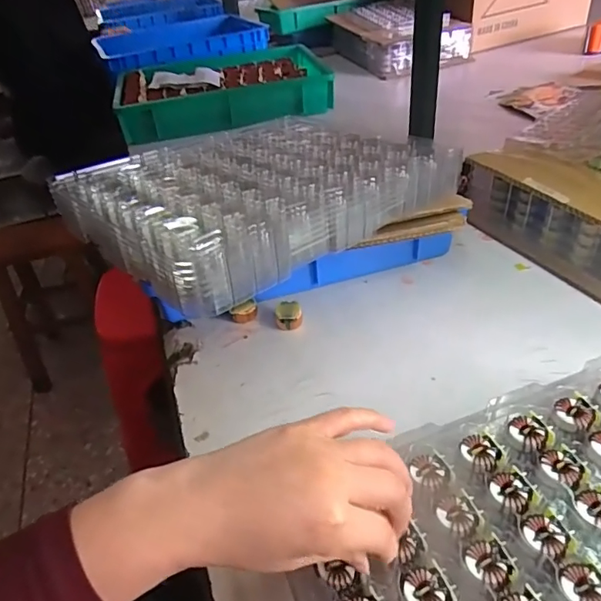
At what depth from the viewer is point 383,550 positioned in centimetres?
25.3

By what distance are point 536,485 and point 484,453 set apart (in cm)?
3.7

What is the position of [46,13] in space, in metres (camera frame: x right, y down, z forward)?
(-0.638, -0.722, 1.263)

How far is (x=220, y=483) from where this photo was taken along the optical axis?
0.792 ft

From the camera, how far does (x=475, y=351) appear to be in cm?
48.8

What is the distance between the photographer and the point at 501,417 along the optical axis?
0.367 metres

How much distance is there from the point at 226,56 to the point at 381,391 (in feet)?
3.498

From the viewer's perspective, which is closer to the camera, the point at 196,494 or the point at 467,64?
the point at 196,494

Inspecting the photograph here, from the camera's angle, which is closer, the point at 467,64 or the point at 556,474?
the point at 556,474

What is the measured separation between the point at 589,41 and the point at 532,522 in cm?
123.6

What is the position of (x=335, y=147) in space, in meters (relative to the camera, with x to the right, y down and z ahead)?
(0.036, -0.158, 0.518)

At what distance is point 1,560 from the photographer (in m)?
0.227

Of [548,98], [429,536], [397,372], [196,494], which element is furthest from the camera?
[548,98]

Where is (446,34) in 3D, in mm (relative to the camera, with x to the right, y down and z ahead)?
(347, -633, 1193)

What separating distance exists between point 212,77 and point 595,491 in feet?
3.414

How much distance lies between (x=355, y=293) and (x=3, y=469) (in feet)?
4.107

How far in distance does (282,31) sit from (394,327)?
121.7 cm

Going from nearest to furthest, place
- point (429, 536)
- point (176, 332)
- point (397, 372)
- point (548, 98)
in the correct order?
point (429, 536) → point (397, 372) → point (176, 332) → point (548, 98)

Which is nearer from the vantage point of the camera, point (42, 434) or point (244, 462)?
point (244, 462)

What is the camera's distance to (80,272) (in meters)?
1.711

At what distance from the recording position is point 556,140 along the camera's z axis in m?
0.596

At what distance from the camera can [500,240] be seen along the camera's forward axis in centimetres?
63.1

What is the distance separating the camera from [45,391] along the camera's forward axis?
148.2cm
